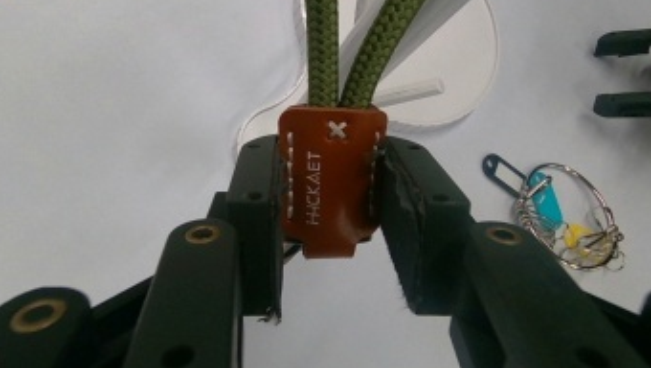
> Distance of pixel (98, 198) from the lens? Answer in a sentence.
From where the picture was taken, pixel (98, 198) is about 23.0 centimetres away.
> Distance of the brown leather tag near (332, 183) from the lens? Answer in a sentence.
From where the picture was taken, the brown leather tag near (332, 183) is about 10.0 centimetres away.
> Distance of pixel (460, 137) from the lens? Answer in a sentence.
From where the picture was taken, pixel (460, 137) is about 32.6 centimetres away.
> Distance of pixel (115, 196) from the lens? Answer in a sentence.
From where the picture was taken, pixel (115, 196) is about 23.4 centimetres away.
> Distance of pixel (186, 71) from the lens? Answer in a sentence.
From where the picture was taken, pixel (186, 71) is about 26.0 centimetres away.
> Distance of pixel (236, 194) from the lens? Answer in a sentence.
From where the picture was taken, pixel (236, 194) is about 8.0 centimetres away.
